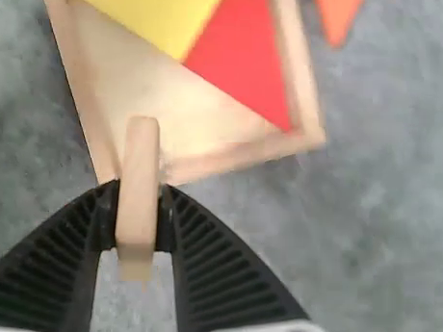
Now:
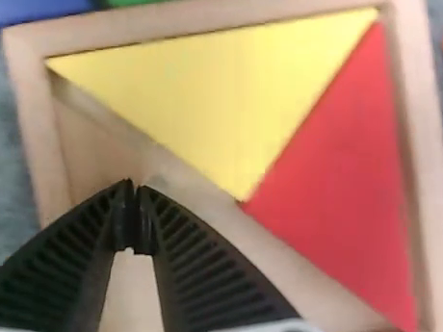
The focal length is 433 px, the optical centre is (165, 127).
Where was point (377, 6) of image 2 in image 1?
out of view
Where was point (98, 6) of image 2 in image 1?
out of view
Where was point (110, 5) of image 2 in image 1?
out of view
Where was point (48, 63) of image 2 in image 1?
out of view
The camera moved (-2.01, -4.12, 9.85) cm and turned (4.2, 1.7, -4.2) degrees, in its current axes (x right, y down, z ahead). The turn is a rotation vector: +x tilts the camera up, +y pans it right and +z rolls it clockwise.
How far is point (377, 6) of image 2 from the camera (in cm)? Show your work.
Match in image 1: out of view, so can't triangulate
Depth ~ 13.7 cm
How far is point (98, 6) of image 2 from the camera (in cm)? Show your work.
Match in image 1: out of view, so can't triangulate
Depth ~ 13.2 cm
